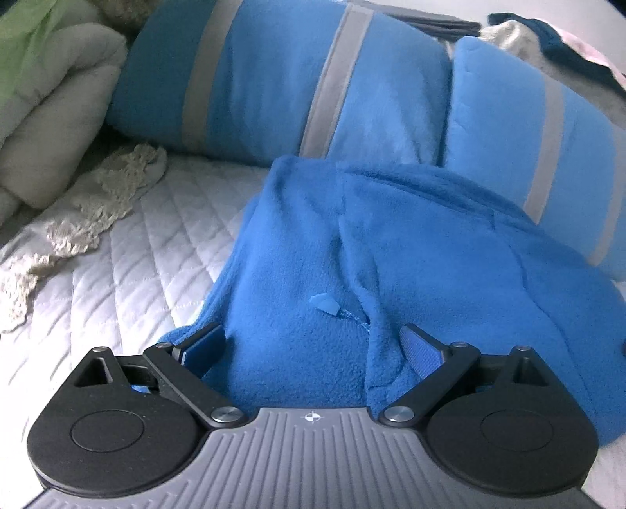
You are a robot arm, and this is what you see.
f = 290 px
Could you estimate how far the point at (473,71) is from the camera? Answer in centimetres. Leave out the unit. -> 35.2
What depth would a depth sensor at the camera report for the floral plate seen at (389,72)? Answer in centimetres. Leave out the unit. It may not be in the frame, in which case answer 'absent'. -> absent
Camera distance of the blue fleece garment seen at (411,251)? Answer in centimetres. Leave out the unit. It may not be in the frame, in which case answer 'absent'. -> 20.2
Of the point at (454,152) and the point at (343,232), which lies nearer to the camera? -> point at (343,232)
